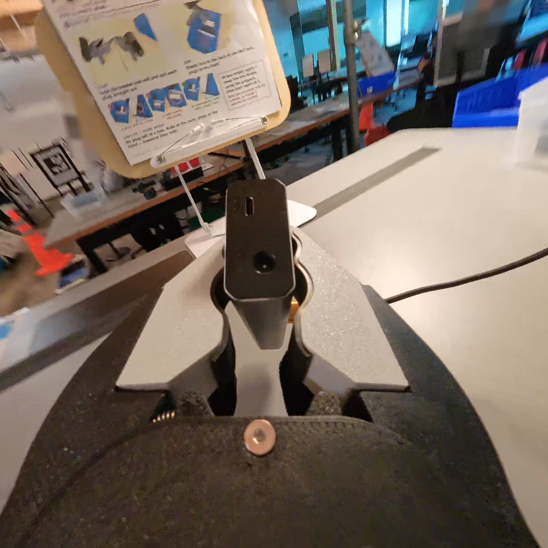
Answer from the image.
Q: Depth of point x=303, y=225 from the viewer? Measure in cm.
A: Estimated at 45.1 centimeters.
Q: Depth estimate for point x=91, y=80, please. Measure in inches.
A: The depth is 13.3 inches.
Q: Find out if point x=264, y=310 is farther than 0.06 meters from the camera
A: Yes.
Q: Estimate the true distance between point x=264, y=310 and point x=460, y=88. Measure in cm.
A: Estimated: 218.6 centimeters.
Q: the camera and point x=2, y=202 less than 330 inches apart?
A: Yes.
